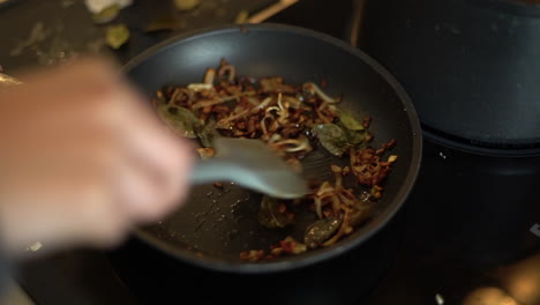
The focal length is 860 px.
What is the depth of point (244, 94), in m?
0.878
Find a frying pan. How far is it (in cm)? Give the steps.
Position in the image: (240, 207)
Edge pixels: (171, 253), (358, 50)
Size in pixels = sqrt((358 - 171)^2 + (253 - 50)^2) = 276 px
True size: about 26.6 cm
Distance from the camera = focal length * true size / size in pixels = 860 * 26.6 / 276 = 82.9 cm
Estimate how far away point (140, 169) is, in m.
0.678
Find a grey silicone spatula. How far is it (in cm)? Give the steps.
Position in the image: (250, 169)
Edge pixels: (199, 162), (306, 183)
Size in pixels = sqrt((306 - 199)^2 + (183 - 162)^2) = 109 px
True size: about 9.4 cm
Distance from the camera = focal length * true size / size in pixels = 860 * 9.4 / 109 = 74.2 cm
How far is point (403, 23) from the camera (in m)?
0.814
